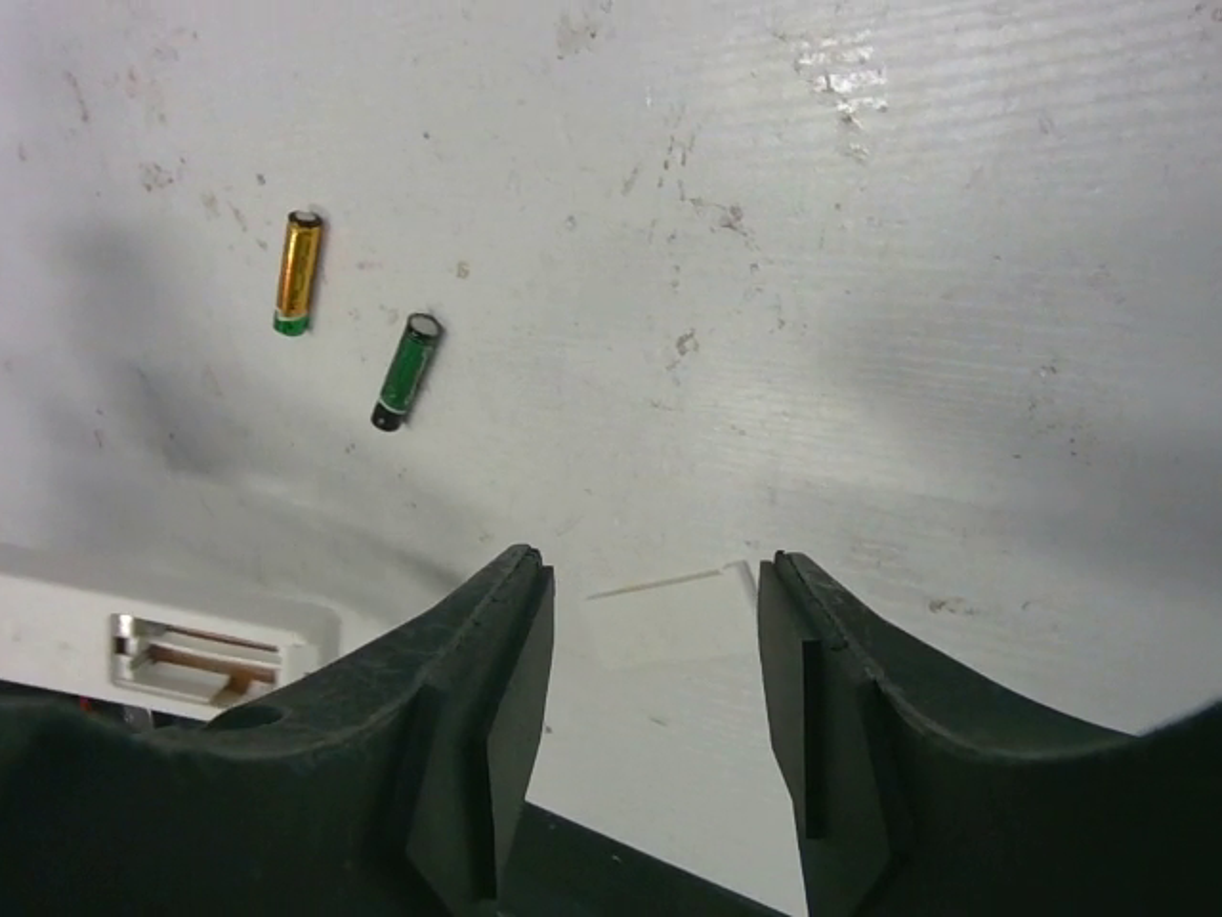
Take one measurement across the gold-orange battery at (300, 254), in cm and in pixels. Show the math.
Actual size ≈ 4.4 cm
Edge pixels: (289, 335), (307, 210)
Size in pixels = √((307 - 289)² + (335 - 210)²) = 126 px
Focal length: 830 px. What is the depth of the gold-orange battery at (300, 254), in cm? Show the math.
Distance from the camera = focal length × actual size / size in pixels = 830 × 4.4 / 126 = 29.0 cm
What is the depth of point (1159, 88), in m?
0.15
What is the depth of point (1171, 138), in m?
0.15
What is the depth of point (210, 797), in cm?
4.5
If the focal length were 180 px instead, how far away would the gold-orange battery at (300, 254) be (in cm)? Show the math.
Distance from the camera = focal length × actual size / size in pixels = 180 × 4.4 / 126 = 6.3 cm
